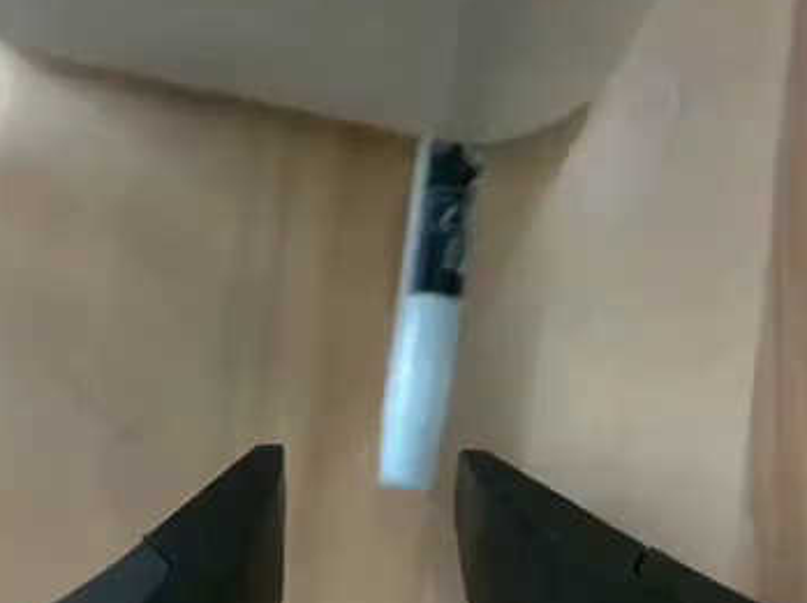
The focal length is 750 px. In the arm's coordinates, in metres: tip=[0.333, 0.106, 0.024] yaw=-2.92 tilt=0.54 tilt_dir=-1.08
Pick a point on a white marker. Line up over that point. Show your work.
White marker: pixel (424, 329)
Where the gripper would land: (390, 488)
Offset right in the image ≈ 0.006 m
Offset up in the image ≈ 0.024 m
Image right, in the arm's axes = (cos(yaw), sin(yaw)) = (cos(-2.92), sin(-2.92)) = (-0.976, -0.220)
Image up, in the arm's axes = (-sin(yaw), cos(yaw)) = (0.220, -0.976)
Move = offset right × image right + offset up × image up = 0.006 × (-0.976, -0.220) + 0.024 × (0.220, -0.976) = (-0.001, -0.025) m
New position = tip + move = (0.333, 0.106) + (-0.001, -0.025) = (0.332, 0.081) m
Distance to move = √((-0.001)² + (-0.025)²) = 0.025 m
Lined up already (within 0.02 m)? 0.025 ≥ 0.02, so no
